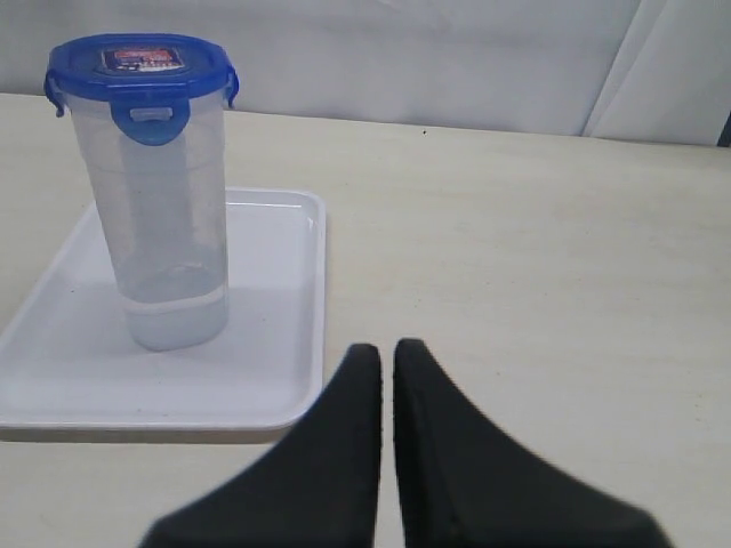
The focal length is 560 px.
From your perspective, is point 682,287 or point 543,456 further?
point 682,287

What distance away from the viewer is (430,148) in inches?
26.14

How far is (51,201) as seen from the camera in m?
0.500

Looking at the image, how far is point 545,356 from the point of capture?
392 mm

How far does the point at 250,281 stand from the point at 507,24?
423 millimetres

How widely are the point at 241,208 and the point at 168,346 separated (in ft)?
0.590

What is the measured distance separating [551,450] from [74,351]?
29.9 centimetres

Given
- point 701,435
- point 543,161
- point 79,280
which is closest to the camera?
point 701,435

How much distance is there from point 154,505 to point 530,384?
234 millimetres

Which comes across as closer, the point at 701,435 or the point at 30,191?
the point at 701,435

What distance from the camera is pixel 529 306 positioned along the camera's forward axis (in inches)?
17.18

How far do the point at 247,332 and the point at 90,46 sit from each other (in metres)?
0.198

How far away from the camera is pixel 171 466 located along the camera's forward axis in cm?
30.5

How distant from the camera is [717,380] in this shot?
38.9 cm

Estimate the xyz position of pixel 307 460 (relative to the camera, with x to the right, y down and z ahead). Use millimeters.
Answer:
(-7, 26, 71)

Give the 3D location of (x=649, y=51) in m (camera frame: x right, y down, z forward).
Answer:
(0.325, -0.229, 0.649)

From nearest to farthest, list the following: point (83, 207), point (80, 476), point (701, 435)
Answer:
point (80, 476) < point (701, 435) < point (83, 207)

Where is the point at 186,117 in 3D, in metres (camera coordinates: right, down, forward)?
(-0.085, -0.065, 0.270)

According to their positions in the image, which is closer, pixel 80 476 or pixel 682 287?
pixel 80 476

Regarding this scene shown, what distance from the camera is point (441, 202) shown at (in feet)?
1.837

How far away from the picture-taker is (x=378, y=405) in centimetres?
9.2

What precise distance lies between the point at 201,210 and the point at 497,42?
464 millimetres

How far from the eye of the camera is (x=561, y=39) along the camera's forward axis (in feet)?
2.109
